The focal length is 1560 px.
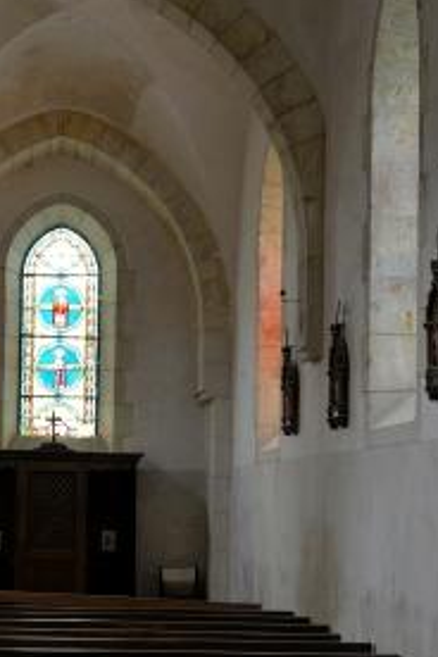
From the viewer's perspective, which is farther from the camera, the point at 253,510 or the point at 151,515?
the point at 151,515

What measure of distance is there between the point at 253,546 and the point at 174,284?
16.0ft

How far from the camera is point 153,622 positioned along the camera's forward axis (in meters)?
9.79

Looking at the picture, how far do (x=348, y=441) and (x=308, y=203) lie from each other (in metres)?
2.19

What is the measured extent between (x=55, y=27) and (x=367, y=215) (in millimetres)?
6600

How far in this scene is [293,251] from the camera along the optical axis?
1320 centimetres

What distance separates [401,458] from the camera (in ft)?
30.4

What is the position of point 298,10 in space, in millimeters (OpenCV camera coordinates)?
(602, -2414, 11951)

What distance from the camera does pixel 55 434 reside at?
19.1 metres

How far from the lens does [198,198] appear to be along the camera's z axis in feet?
59.3

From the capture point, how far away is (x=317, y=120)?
1220cm

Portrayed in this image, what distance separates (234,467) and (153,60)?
4717 mm

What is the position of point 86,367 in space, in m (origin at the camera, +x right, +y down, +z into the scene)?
(-1.67, 0.50, 19.63)

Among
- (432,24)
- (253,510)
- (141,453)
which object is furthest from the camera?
(141,453)

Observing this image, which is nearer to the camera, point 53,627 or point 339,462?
point 53,627

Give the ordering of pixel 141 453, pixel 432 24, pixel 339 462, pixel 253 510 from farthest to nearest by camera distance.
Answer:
pixel 141 453, pixel 253 510, pixel 339 462, pixel 432 24

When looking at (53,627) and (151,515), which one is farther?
(151,515)

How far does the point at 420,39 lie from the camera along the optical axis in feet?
30.1

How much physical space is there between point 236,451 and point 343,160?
21.8 feet

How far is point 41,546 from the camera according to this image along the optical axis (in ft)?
59.4

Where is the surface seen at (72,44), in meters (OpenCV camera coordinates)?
(-1.55, -3.01, 16.47)

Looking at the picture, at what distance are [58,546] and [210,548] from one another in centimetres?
180

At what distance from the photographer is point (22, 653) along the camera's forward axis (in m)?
7.38
